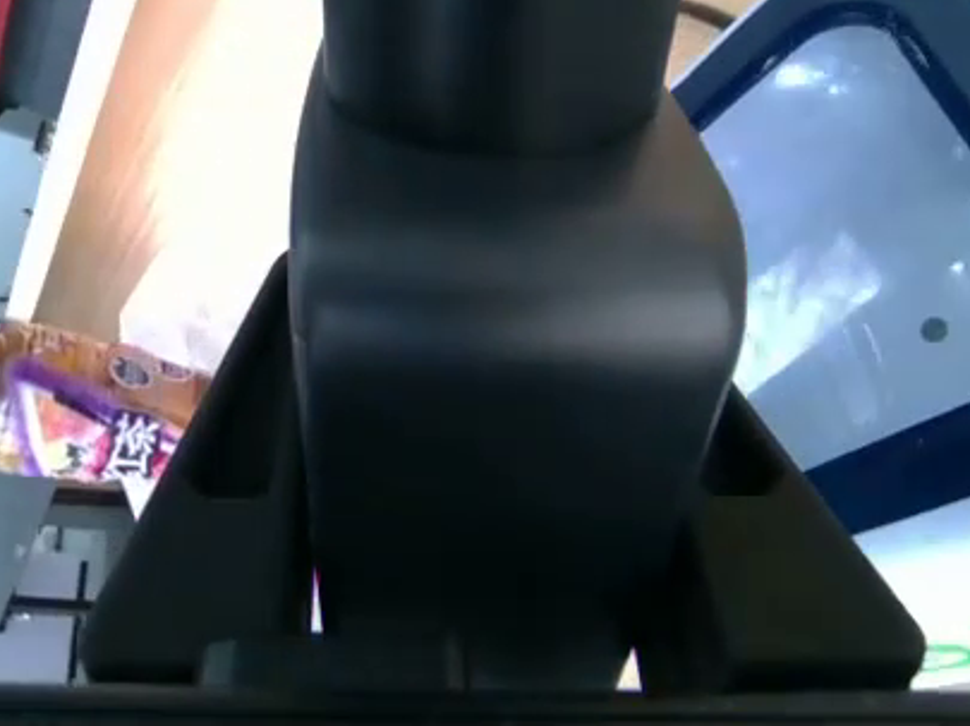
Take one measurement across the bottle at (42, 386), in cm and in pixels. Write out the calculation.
Physical size: about 6.1 cm
Edges: (21, 474), (56, 329)
Size in the image = sqrt((56 - 21)^2 + (474 - 329)^2) = 149 px
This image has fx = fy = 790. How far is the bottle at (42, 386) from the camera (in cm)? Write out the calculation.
Distance = focal length * physical size / size in the image = 790 * 6.1 / 149 = 32.3 cm
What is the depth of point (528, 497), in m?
0.071
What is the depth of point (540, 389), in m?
0.064
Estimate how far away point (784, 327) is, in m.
0.139
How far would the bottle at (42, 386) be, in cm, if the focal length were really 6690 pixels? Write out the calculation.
Distance = focal length * physical size / size in the image = 6690 * 6.1 / 149 = 273.9 cm
